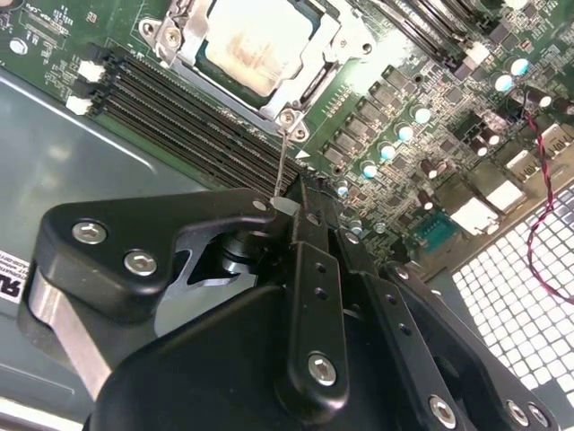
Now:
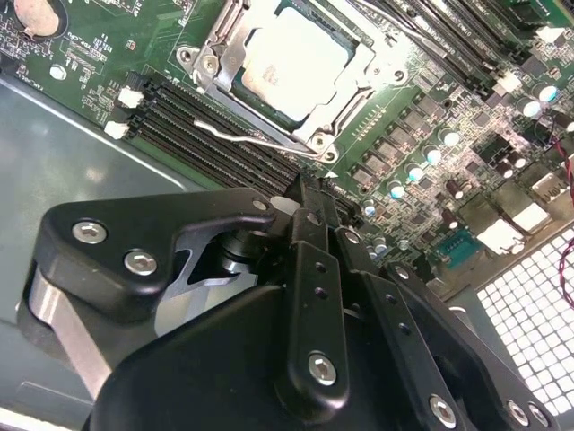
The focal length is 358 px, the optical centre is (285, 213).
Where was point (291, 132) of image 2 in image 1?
[258, 109]
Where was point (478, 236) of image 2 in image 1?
[453, 217]
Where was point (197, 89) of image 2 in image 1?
[161, 63]
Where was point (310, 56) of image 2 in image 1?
[274, 27]
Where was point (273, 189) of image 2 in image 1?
[244, 169]
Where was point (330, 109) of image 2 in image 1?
[297, 84]
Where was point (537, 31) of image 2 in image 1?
[505, 0]
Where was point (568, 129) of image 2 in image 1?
[541, 105]
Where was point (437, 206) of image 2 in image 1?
[412, 188]
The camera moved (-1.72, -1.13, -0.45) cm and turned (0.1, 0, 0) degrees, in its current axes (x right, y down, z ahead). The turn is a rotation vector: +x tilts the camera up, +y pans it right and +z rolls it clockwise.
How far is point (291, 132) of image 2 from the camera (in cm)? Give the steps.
Same point in image 1: (258, 109)
Lens distortion: small
Corrected for the turn = (258, 109) rotated by (-0.1, 0, 0) degrees = (258, 110)
Shift in x = 258 - 291 = -33 px
Pixels from centre = 258 - 285 = -27 px
Depth = (focal length * move right - pixels from centre * move ahead) / shift = (358 * (-1.72) - (-27) * (-0.45)) / (-33) = (-615.76 - 12.15) / (-33) = -627.91 / (-33) = 19.0 cm
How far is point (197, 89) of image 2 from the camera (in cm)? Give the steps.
Same point in image 1: (161, 63)
Lens distortion: small
Corrected for the turn = (161, 63) rotated by (-0.1, 0, 0) degrees = (161, 64)
Shift in x = 161 - 197 = -36 px
Pixels from centre = 161 - 285 = -124 px
Depth = (focal length * move right - pixels from centre * move ahead) / shift = (358 * (-1.72) - (-124) * (-0.45)) / (-36) = (-615.76 - 55.8) / (-36) = -671.56 / (-36) = 18.7 cm
